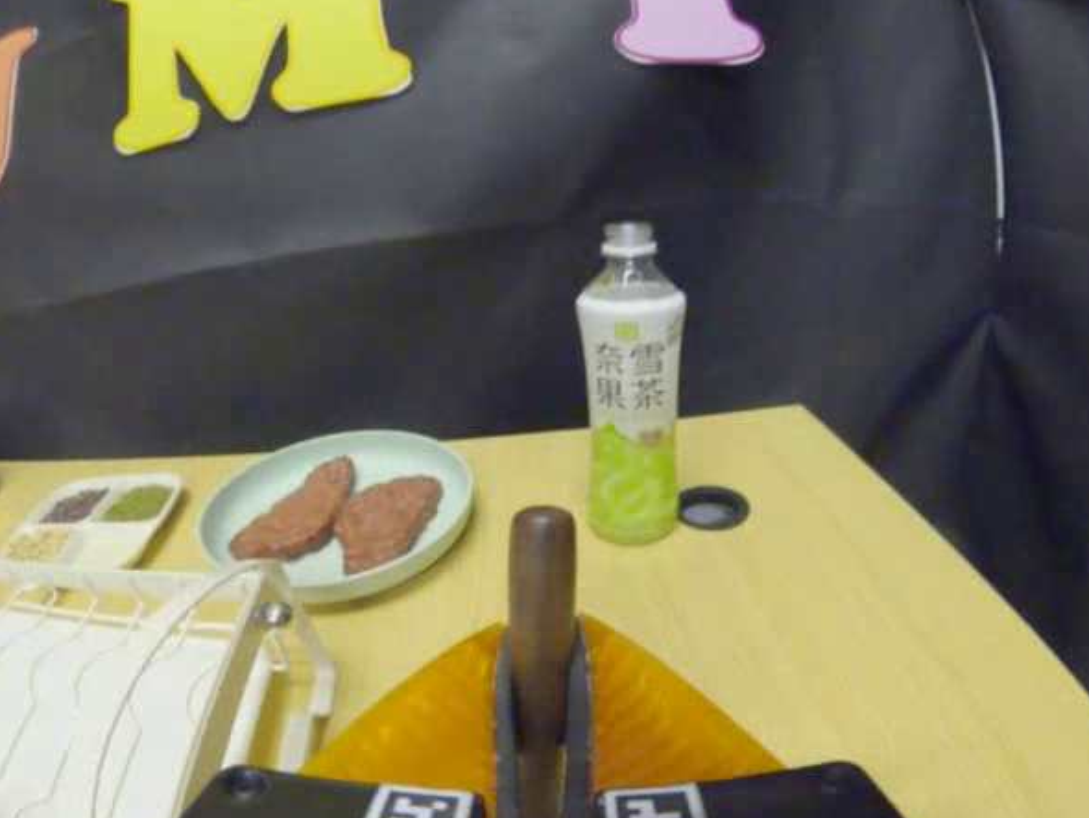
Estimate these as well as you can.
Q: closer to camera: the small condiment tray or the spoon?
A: the spoon
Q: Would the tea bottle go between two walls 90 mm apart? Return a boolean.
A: true
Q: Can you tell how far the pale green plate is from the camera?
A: approximately 436 mm
